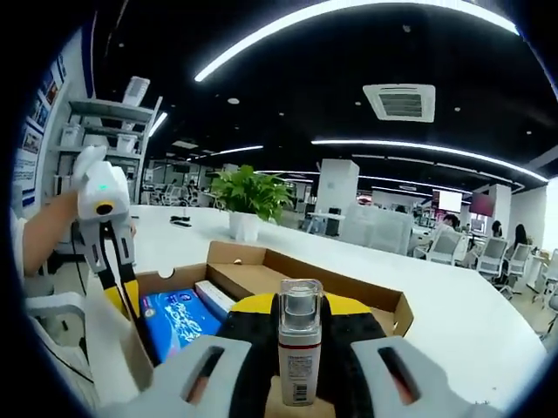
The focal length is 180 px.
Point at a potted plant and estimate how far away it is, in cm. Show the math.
Pixel: (250, 195)
Edges: (227, 210), (286, 185)
Apparent size = √((286 - 227)² + (210 - 185)²) = 64 px
Real size ≈ 28.6 cm
Depth = focal length · real size / apparent size = 180 · 28.6 / 64 = 80.4 cm
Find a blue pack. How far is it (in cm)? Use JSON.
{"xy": [177, 317], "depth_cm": 15.9}
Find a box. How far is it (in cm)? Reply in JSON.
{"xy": [245, 270], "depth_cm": 31.0}
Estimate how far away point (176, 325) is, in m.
0.146
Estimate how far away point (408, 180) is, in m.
4.397
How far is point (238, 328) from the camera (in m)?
0.063
